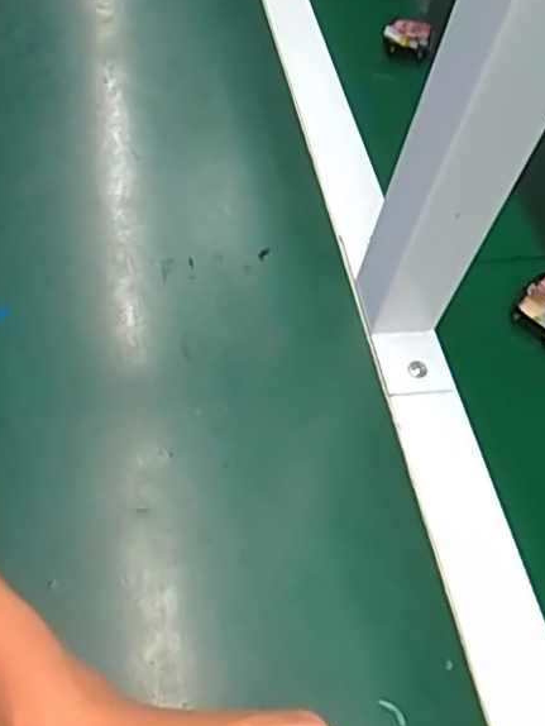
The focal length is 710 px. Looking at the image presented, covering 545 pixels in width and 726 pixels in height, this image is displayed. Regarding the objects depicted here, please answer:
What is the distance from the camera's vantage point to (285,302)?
42.8 centimetres

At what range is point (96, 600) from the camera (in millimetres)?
325

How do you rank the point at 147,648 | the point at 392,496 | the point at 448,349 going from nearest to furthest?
the point at 147,648, the point at 392,496, the point at 448,349

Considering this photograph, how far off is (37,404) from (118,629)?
126 mm

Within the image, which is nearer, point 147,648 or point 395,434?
point 147,648

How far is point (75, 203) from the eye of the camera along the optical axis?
17.47 inches

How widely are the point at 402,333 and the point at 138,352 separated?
153 mm

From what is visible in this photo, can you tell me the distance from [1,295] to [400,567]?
0.863 ft

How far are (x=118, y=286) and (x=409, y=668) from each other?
251 mm

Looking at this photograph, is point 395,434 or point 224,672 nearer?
point 224,672

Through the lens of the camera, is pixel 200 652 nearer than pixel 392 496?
Yes

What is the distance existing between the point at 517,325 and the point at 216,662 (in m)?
0.260

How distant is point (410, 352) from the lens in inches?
16.39

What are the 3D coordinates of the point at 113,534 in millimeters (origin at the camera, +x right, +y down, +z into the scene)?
(-77, 81, 343)

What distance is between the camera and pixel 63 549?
33.6cm

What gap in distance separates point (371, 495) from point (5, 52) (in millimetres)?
438

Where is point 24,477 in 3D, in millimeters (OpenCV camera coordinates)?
(-126, 57, 355)

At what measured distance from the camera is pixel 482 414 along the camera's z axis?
42.0 centimetres

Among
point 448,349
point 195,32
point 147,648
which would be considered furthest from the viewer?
point 195,32

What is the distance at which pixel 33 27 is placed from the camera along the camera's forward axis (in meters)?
0.553

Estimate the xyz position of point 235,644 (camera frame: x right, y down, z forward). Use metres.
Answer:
(-0.017, 0.124, 0.326)

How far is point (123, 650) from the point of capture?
316 mm

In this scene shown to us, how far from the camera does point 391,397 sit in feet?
1.314
